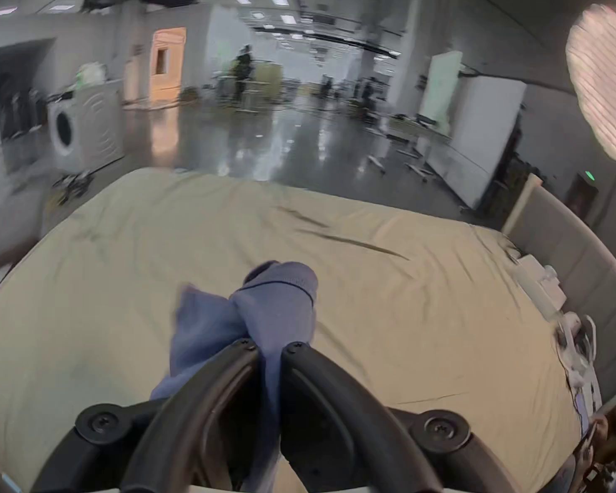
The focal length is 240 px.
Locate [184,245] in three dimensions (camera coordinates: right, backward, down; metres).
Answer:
(-0.316, -0.557, 0.002)

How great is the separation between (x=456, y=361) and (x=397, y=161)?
3845 mm

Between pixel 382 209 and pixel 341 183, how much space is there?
5.072 ft

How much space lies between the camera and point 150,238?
54.4cm

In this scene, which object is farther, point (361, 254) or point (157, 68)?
point (157, 68)

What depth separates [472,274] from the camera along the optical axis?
72.2cm

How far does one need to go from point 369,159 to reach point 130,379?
143.12 inches

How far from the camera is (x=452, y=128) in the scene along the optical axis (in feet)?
10.190

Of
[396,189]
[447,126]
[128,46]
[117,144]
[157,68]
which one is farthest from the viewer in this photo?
[157,68]

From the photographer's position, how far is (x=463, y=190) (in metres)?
2.798

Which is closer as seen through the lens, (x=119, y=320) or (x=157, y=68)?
(x=119, y=320)

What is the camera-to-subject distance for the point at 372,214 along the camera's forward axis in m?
0.902

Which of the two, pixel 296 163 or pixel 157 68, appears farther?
pixel 157 68

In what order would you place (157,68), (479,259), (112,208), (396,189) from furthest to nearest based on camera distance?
(157,68) → (396,189) → (479,259) → (112,208)

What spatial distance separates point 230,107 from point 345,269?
588.4cm

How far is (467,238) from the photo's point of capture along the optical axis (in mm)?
927

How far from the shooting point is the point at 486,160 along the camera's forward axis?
2326 mm

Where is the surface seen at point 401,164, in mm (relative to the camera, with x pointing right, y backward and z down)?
(1597, -3651, -1341)

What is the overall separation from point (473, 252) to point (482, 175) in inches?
93.20

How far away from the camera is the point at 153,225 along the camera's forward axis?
585mm

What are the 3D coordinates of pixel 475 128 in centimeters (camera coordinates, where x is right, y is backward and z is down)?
(240.0, -253.2, -156.1)

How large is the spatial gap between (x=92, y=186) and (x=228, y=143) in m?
1.893

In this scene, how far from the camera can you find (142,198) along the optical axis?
0.681 m
